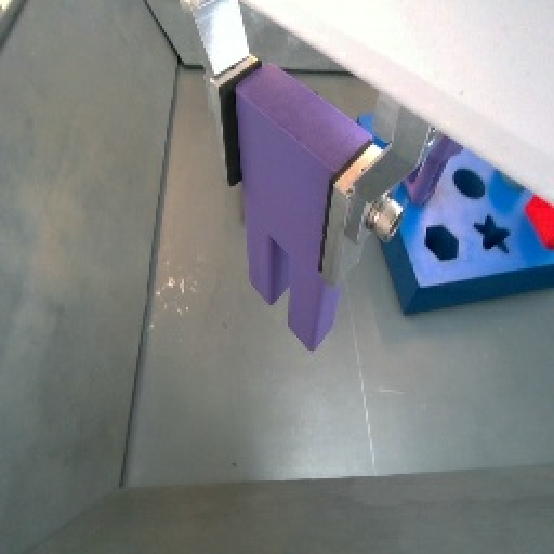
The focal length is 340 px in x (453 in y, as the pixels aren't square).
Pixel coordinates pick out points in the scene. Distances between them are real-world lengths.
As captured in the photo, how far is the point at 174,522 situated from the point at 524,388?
0.392 metres

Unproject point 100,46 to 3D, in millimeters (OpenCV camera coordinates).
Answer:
(-239, -243, 469)

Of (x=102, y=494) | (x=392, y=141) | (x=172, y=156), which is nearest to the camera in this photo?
(x=392, y=141)

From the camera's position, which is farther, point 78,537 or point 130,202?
point 130,202

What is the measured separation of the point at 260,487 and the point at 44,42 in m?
0.454

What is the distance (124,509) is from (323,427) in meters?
0.198

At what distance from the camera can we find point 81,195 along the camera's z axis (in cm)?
37.7

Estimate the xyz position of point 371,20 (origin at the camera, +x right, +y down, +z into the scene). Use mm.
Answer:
(21, -41, 71)

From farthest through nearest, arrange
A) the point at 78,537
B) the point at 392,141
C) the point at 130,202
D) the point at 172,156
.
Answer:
1. the point at 172,156
2. the point at 130,202
3. the point at 78,537
4. the point at 392,141

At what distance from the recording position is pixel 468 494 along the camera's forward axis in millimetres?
309

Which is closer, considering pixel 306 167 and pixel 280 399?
pixel 306 167

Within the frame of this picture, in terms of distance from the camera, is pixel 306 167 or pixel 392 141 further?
pixel 306 167

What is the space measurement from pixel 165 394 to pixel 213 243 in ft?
0.525

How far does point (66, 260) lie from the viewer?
34.2cm

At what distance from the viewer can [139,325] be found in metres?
0.385

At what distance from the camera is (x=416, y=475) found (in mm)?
338

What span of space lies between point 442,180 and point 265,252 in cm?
37.0

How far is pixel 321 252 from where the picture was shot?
13.5cm

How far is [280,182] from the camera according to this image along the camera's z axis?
0.444 feet

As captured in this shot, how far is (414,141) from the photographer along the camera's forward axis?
9.0 centimetres

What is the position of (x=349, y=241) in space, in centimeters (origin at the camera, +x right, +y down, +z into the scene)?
(2.8, -0.9, 12.0)

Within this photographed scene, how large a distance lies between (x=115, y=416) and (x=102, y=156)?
0.237m

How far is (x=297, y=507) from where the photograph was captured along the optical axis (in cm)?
29.5
